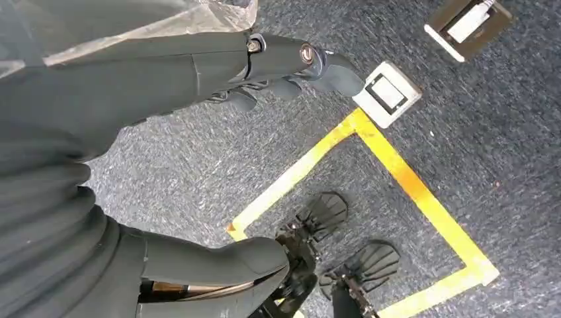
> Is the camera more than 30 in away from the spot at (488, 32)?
No
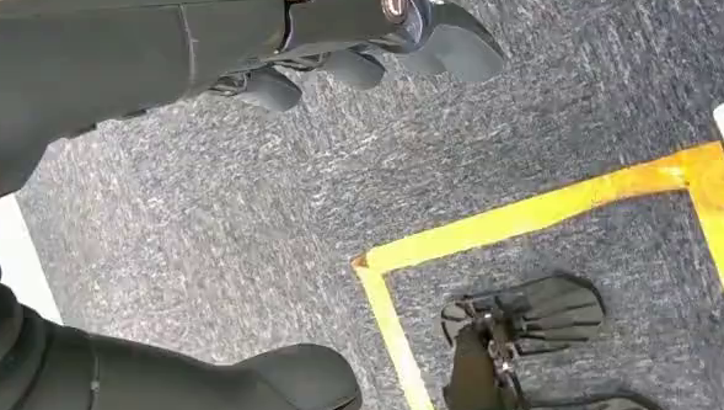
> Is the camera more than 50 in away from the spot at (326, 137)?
No
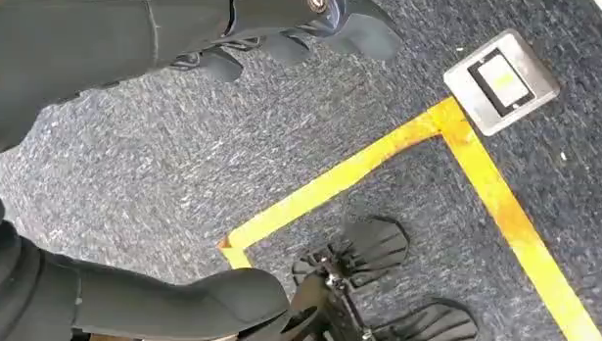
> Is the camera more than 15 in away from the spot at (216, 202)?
Yes
